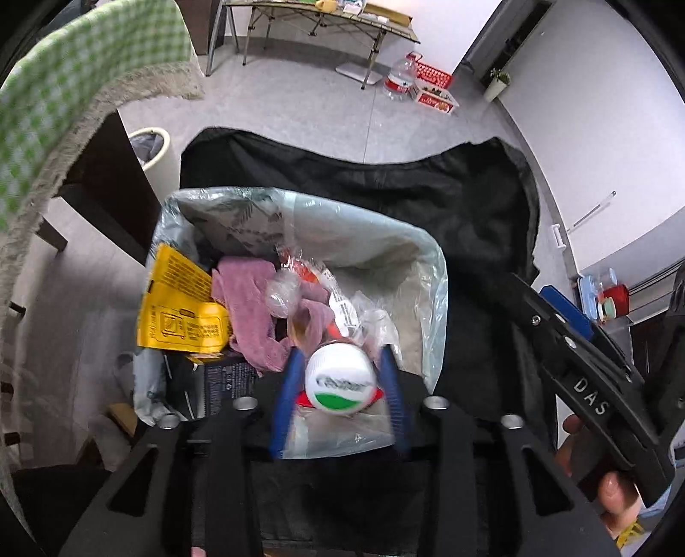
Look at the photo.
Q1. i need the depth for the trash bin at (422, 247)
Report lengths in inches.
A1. 9.4

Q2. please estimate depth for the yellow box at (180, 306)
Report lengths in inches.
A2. 7.4

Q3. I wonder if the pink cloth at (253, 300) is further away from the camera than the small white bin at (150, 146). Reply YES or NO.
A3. NO

